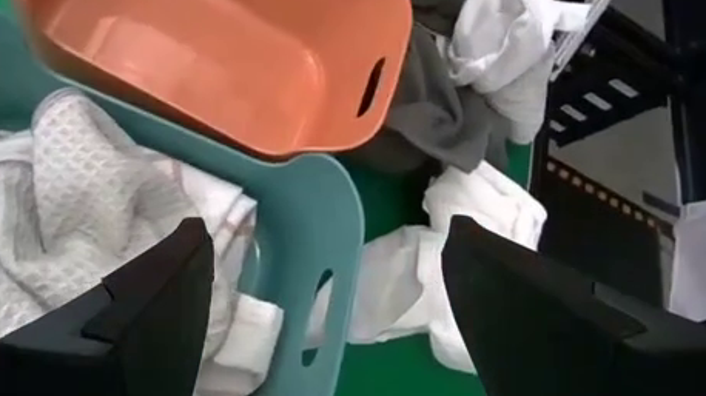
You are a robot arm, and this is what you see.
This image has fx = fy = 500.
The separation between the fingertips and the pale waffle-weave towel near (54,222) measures 8 in.
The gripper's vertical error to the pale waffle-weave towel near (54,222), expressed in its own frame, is 3 in down.
